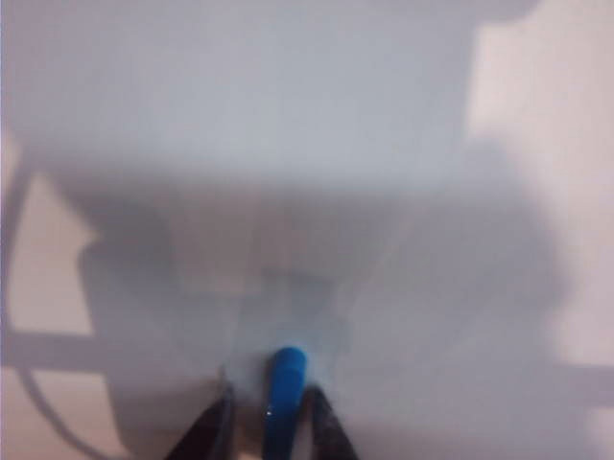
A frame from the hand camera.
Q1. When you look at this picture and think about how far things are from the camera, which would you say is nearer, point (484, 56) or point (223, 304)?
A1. Point (484, 56).

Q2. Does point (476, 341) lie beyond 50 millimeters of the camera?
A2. Yes.

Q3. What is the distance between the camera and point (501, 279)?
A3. 83 millimeters.

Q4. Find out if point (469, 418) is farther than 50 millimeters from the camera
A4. Yes.

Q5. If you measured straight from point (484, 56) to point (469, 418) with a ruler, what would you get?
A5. 76 millimeters.

